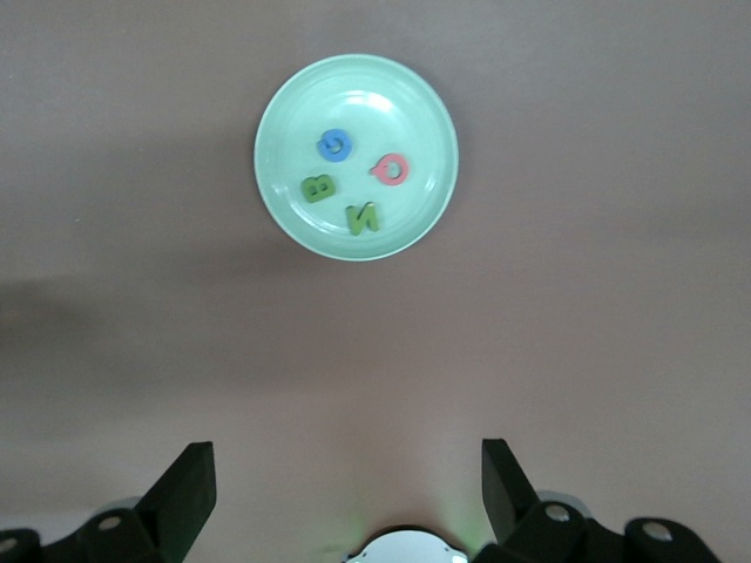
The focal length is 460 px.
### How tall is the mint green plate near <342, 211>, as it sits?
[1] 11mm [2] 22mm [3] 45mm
2

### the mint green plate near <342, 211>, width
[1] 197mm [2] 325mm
1

